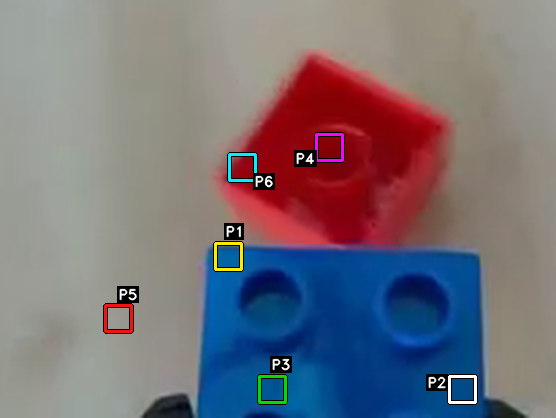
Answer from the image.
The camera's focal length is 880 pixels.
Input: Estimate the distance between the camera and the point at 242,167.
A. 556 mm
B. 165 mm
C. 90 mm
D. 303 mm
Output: B. 165 mm
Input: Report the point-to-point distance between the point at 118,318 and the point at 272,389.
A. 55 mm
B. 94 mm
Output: B. 94 mm
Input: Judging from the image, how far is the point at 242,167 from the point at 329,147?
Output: 16 mm
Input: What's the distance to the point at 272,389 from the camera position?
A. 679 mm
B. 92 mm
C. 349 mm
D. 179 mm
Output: B. 92 mm
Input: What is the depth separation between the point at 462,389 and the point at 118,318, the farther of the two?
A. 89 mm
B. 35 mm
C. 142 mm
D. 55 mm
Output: A. 89 mm
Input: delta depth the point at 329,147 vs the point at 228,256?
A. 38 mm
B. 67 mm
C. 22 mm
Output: B. 67 mm
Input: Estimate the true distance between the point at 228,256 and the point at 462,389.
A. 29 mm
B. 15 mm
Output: A. 29 mm
